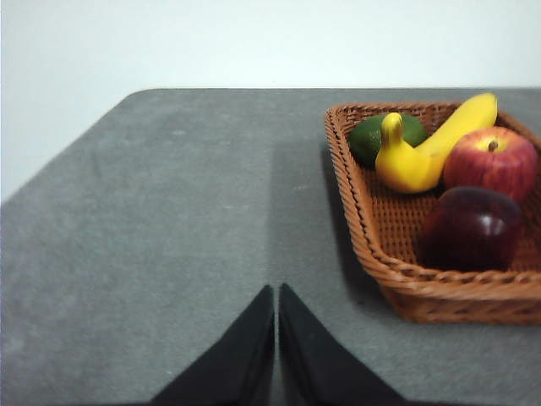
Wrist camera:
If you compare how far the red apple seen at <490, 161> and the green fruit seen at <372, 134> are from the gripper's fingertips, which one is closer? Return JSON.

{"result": "red apple"}

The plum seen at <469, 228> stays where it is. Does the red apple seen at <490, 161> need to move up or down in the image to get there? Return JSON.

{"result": "down"}

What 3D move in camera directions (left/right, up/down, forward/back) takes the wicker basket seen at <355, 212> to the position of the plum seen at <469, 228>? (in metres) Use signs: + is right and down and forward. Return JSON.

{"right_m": 0.072, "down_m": 0.010, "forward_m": -0.009}

